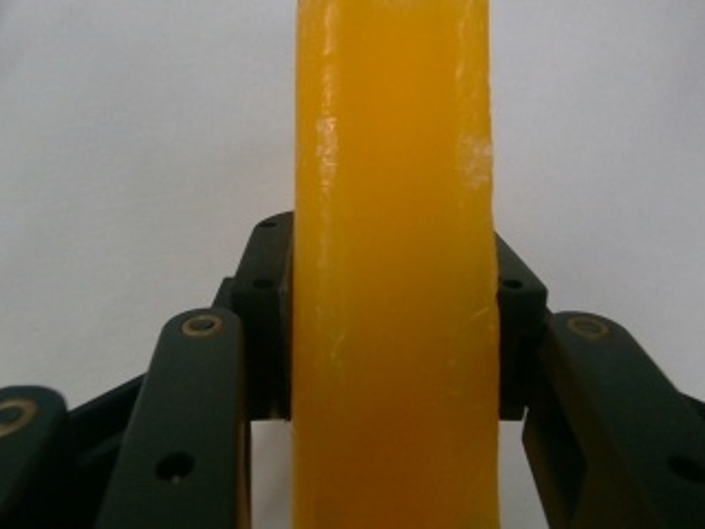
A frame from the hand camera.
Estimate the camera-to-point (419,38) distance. 61 millimeters
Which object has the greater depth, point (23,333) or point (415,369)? point (23,333)
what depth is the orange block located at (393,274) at 60 millimeters
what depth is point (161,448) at 53 millimeters
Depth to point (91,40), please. 134 millimeters
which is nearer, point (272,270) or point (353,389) point (353,389)
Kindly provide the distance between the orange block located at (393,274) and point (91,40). 128 millimeters
